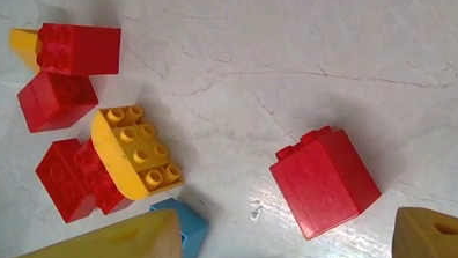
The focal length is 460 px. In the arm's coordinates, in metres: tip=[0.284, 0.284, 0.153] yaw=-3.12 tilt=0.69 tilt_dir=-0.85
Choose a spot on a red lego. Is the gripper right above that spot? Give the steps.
Red lego: at (324, 179)
Spot straight below the gripper: (421, 148)
Error right in the picture ≈ -0.037 m
Error up in the picture ≈ -0.012 m
Picture right, in the arm's axes = (cos(yaw), sin(yaw)) = (cos(-3.12), sin(-3.12)) = (-1.000, -0.022)
Picture up, in the arm's axes = (-sin(yaw), cos(yaw)) = (0.022, -1.000)
Move = error right * picture right + error up * picture up = -0.037 * (-1.000, -0.022) + (-0.012) * (0.022, -1.000) = (0.037, 0.013) m
Goal = tip + move = (0.284, 0.284) + (0.037, 0.013) = (0.321, 0.297) m
Length of the move = sqrt(0.037^2 + 0.013^2) = 0.039 m
Lined up (within 0.02 m)? 0.039 >= 0.02, so no
